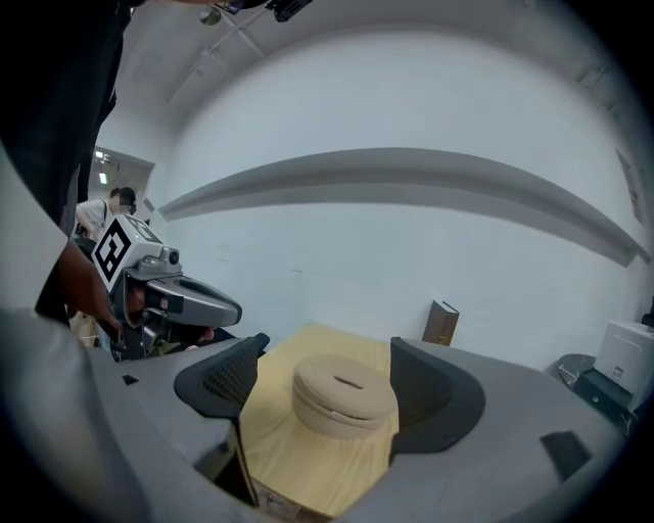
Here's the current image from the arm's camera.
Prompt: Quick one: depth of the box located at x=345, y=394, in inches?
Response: About 9 in from the camera.

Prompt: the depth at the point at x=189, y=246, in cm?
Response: 114 cm from the camera.

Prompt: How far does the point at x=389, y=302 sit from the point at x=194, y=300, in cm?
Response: They're about 64 cm apart.

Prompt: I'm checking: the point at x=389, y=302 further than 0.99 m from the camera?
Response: no

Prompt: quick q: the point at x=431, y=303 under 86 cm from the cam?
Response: yes

